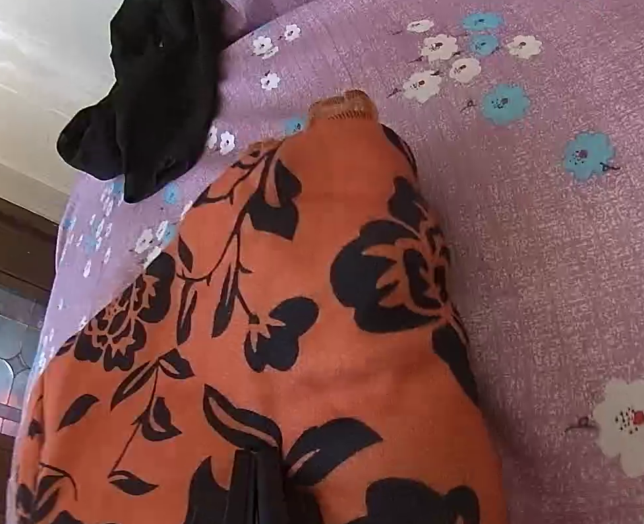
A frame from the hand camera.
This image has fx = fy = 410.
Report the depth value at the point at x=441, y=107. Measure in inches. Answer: 7.0 inches
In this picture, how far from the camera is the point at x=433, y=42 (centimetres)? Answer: 20.6 centimetres
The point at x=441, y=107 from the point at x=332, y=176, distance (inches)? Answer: 3.6 inches
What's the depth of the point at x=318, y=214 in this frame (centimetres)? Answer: 11.8 centimetres
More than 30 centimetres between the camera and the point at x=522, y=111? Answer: no
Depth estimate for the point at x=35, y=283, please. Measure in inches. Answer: 34.1 inches
